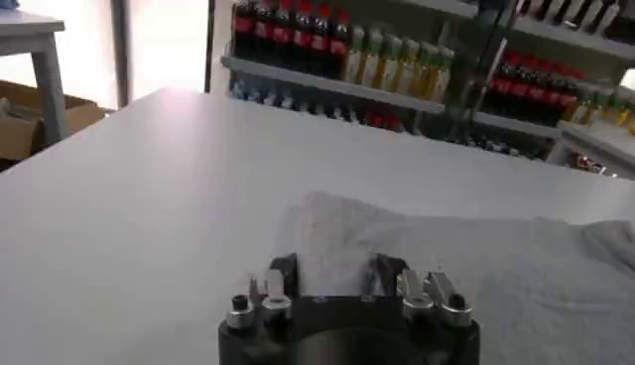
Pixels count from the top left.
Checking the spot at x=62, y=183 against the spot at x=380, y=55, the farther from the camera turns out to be the spot at x=380, y=55.
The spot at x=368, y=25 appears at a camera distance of 1.5 meters.
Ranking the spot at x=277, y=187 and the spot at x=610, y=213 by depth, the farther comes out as the spot at x=610, y=213.
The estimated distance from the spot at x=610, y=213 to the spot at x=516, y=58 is 1.0 meters.
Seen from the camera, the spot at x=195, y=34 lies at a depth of 1.8 meters.
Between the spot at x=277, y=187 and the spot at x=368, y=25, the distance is 1.4 meters.
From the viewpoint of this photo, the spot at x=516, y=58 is 1.3 meters away.
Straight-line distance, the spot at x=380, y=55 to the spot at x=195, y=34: 1.1 meters.
